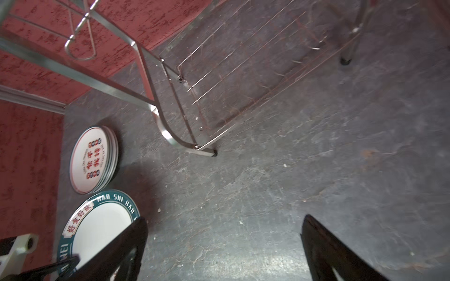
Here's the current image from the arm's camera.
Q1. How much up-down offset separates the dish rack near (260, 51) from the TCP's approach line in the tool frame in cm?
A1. That's 9.3 cm up, gripper frame.

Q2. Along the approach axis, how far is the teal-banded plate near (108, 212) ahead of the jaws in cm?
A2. 18.4 cm in the pointing direction.

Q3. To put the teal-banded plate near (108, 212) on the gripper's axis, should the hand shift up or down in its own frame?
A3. You'd move down.

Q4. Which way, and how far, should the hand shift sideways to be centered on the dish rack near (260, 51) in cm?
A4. From here, 8.6 cm right.

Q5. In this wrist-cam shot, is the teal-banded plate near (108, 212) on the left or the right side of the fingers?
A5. Confirmed: left.

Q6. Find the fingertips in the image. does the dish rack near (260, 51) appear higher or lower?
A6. The dish rack near (260, 51) is higher in the image.

